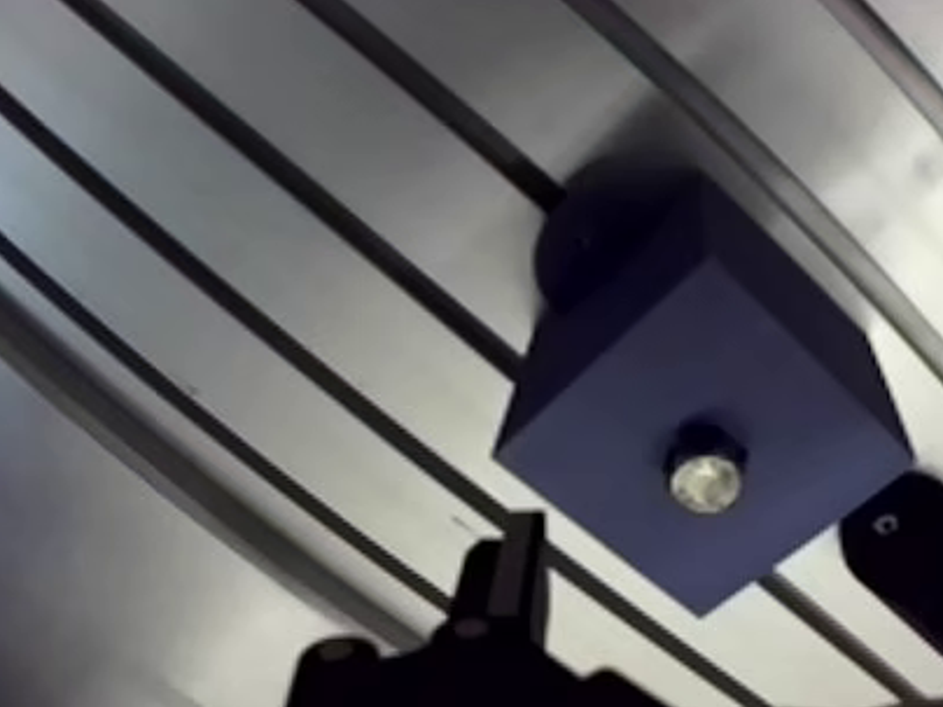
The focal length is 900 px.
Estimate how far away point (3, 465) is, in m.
0.310
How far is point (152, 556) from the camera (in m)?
0.327
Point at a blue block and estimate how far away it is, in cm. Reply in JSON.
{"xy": [710, 341], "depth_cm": 19.8}
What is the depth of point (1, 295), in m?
0.282
